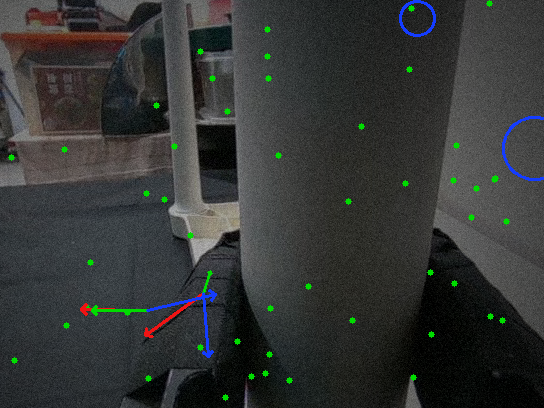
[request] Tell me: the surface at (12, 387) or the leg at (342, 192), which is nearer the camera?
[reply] The leg at (342, 192).
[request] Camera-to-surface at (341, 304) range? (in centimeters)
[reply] 6.6 centimeters.
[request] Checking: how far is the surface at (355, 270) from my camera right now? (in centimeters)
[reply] 6.5 centimeters.
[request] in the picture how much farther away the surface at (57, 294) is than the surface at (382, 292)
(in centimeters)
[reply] 39.6 centimeters.
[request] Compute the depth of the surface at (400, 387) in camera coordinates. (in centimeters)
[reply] 8.0 centimeters.
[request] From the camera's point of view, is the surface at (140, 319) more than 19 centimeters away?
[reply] Yes.
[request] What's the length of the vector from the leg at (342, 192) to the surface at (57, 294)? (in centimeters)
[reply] 48.6 centimeters.
